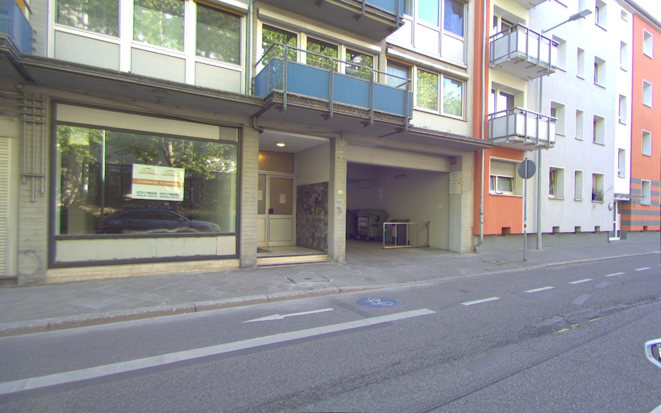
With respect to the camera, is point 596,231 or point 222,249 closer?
point 222,249

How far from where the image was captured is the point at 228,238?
8.11 meters

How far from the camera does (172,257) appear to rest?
747 cm

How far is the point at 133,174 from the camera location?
23.4 ft

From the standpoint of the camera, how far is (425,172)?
13704 mm

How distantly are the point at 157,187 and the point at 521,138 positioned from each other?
11449 mm

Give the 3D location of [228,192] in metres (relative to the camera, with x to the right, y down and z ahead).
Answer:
(-2.67, -0.39, 8.67)

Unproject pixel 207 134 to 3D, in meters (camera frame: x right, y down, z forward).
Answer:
(-2.90, -1.67, 7.86)

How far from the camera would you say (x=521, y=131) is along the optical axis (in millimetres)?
11846

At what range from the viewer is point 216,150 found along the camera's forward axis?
950cm

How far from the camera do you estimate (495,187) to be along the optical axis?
13495mm

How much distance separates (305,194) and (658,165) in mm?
23549

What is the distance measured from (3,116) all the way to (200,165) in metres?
6.66

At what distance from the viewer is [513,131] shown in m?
11.5

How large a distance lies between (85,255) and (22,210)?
4.12 ft

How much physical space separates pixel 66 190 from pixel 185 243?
5.99m

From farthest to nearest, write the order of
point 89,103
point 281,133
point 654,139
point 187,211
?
point 654,139
point 187,211
point 281,133
point 89,103

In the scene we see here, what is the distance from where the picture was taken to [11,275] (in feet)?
20.0

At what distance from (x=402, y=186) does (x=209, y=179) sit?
26.4 feet

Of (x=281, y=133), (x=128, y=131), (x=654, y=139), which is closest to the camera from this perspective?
(x=128, y=131)

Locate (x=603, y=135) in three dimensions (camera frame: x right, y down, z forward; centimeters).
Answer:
(1377, -361, 1727)

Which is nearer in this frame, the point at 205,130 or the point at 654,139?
the point at 205,130

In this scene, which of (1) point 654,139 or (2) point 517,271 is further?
(1) point 654,139
